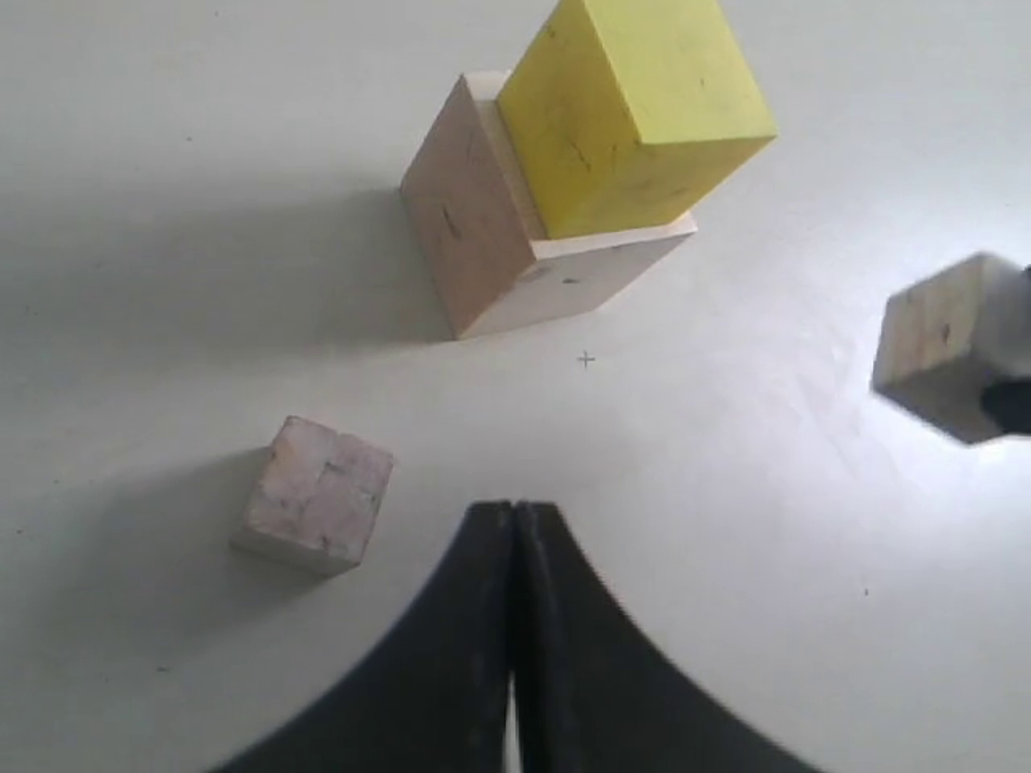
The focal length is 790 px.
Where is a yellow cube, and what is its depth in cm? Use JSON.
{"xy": [632, 103], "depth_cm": 23.7}
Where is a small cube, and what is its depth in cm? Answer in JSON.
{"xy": [310, 519], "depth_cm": 25.2}
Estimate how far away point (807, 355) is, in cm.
43.2
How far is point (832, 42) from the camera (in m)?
0.554
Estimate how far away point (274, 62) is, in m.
0.357
